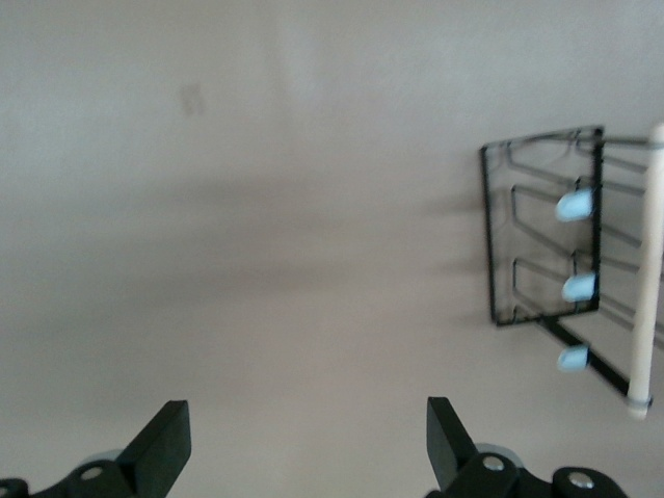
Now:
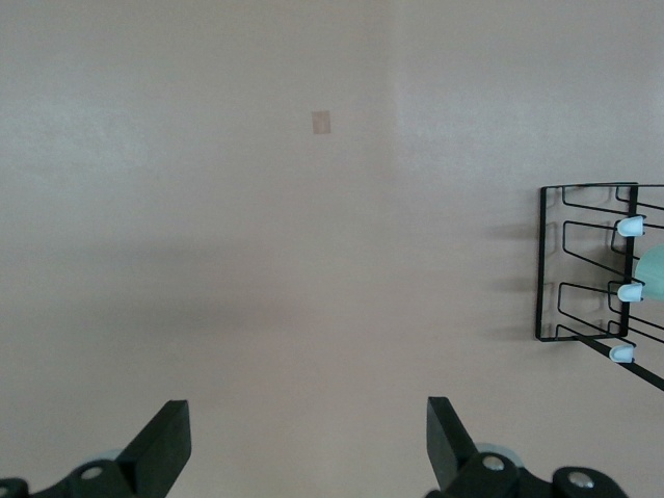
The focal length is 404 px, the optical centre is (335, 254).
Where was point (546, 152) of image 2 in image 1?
[483, 100]
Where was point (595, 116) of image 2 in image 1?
[544, 45]
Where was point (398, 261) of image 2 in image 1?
[317, 254]
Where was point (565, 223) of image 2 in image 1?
[514, 187]
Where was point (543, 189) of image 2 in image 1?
[484, 149]
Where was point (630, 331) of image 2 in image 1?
[600, 308]
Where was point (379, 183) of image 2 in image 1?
[279, 164]
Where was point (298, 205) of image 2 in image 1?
[187, 202]
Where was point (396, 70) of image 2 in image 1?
[276, 15]
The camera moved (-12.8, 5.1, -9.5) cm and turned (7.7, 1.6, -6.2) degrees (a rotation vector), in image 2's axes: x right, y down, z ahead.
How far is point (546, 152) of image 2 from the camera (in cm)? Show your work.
In image 1: (483, 100)
Lens distortion: small
Without the rotation = (483, 100) rotated by (-7.7, -1.6, 6.2) degrees = (477, 176)
Parallax in x = 477 - 546 = -69 px
Pixels from centre = 477 - 335 = 142 px
Depth = (focal length × move right - pixels from centre × move ahead) / parallax = (404 × (-12.8) - 142 × (-9.5)) / (-69) = (-5171.2 - (-1349)) / (-69) = -3822.2 / (-69) = 55.4 cm
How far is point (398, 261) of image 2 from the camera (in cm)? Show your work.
In image 1: (317, 254)
Lens distortion: small
Without the rotation = (317, 254) rotated by (-7.7, -1.6, 6.2) degrees = (303, 306)
Parallax in x = 303 - 398 = -95 px
Pixels from centre = 303 - 335 = -32 px
Depth = (focal length × move right - pixels from centre × move ahead) / parallax = (404 × (-12.8) - (-32) × (-9.5)) / (-95) = (-5171.2 - 304) / (-95) = -5475.2 / (-95) = 57.6 cm
